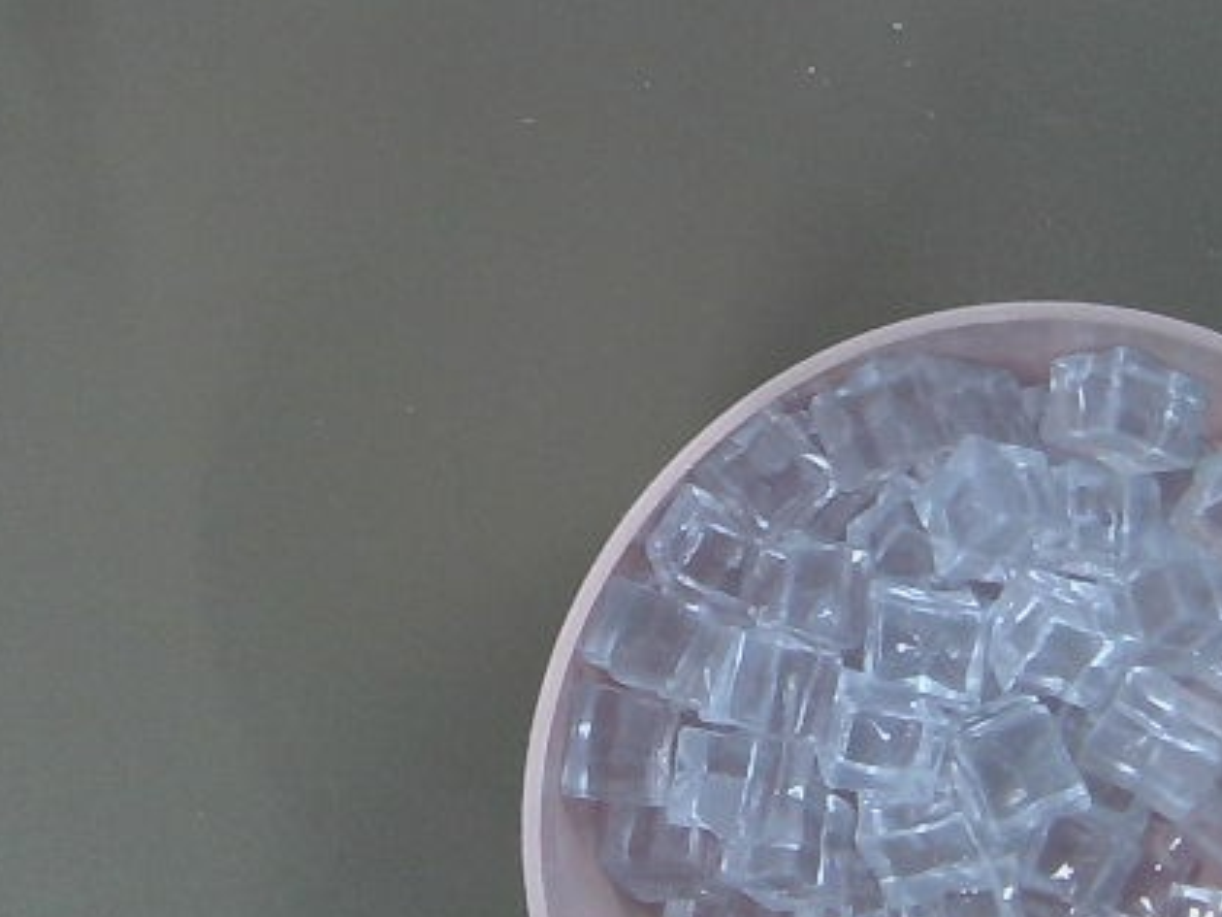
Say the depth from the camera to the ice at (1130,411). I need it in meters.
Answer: 0.278
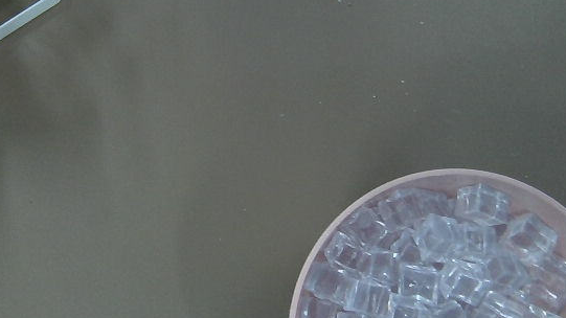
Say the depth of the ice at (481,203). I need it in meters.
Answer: 0.303
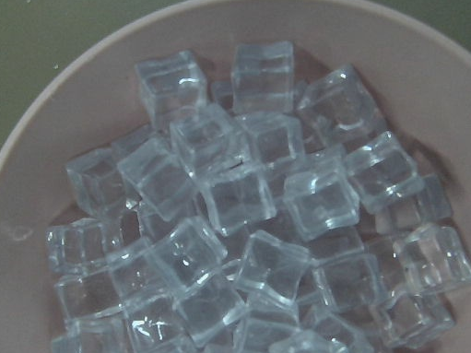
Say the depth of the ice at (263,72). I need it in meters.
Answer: 0.169
